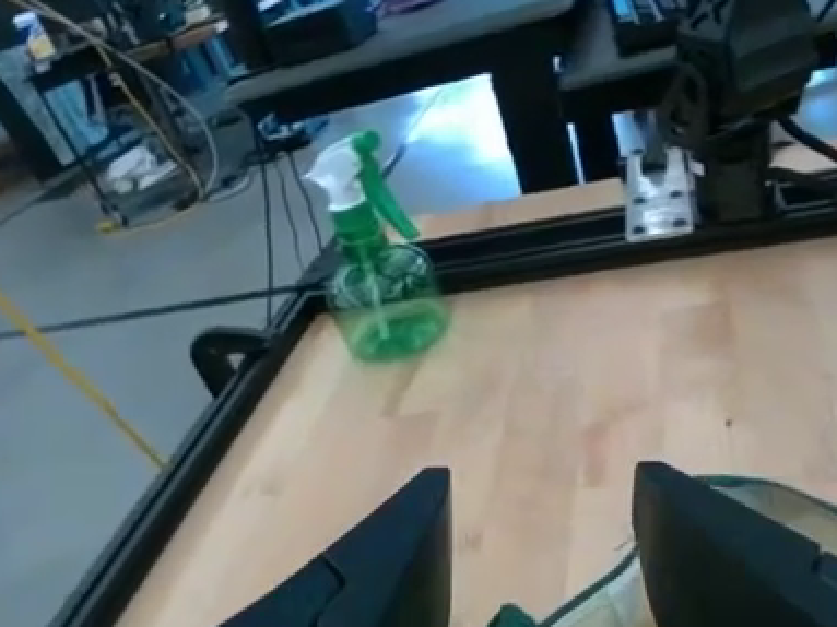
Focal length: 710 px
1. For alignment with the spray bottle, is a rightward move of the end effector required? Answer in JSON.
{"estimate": false}
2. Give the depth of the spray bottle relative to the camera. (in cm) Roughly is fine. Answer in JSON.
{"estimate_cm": 53}
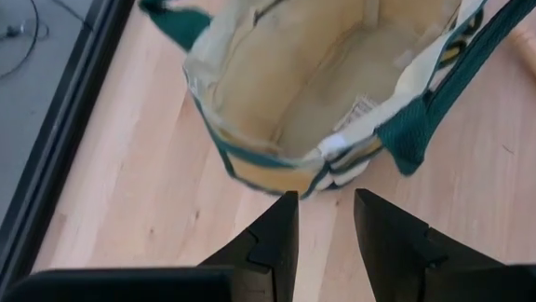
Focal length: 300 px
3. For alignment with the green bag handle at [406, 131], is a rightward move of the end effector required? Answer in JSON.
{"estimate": true}
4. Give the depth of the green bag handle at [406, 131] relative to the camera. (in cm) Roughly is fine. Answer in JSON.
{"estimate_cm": 14}
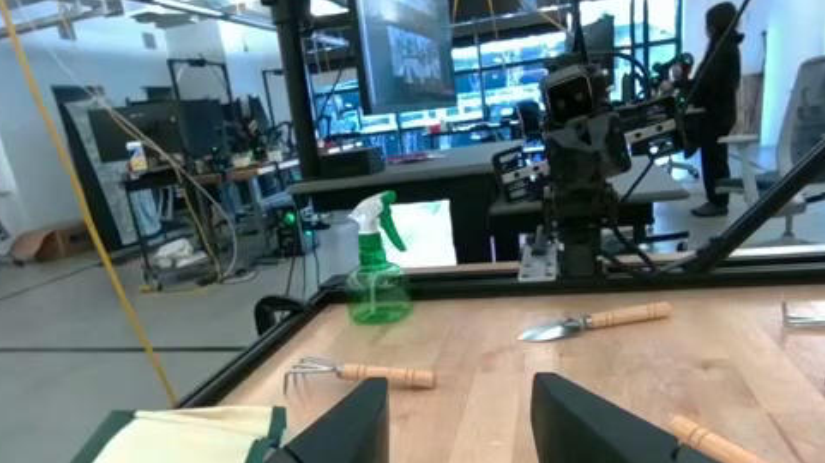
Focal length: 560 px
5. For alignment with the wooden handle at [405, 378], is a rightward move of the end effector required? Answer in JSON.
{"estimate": false}
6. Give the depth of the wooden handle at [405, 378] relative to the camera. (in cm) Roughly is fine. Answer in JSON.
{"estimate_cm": 53}
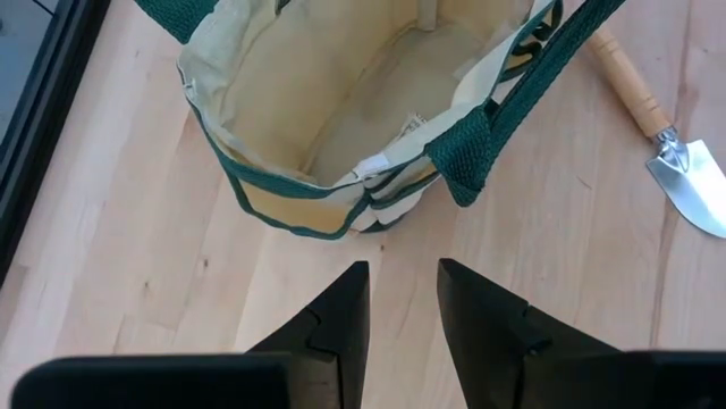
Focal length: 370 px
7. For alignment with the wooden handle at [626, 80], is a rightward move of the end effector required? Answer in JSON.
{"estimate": true}
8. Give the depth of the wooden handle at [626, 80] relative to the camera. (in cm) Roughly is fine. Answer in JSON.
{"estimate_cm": 26}
